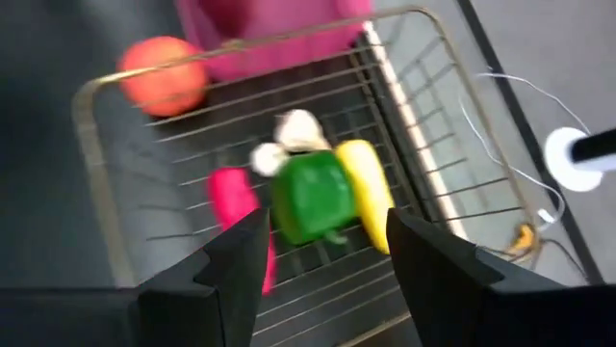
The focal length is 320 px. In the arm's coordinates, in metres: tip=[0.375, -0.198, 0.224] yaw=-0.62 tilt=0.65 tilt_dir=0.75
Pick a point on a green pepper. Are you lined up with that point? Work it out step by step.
Green pepper: pixel (310, 200)
Where the gripper would land if lowered straight down: (284, 249)
Offset right in the picture ≈ 0.015 m
Offset up in the picture ≈ 0.038 m
Picture right, in the arm's axes = (cos(yaw), sin(yaw)) = (cos(-0.62), sin(-0.62)) = (0.814, -0.581)
Picture up, in the arm's axes = (-sin(yaw), cos(yaw)) = (0.581, 0.814)
Move = offset right * picture right + offset up * picture up = 0.015 * (0.814, -0.581) + 0.038 * (0.581, 0.814) = (0.034, 0.022) m
New position = tip + move = (0.375, -0.198) + (0.034, 0.022) = (0.409, -0.176) m
Length of the move = sqrt(0.034^2 + 0.022^2) = 0.040 m
Lined up (within 0.02 m)? 0.040 >= 0.02, so no
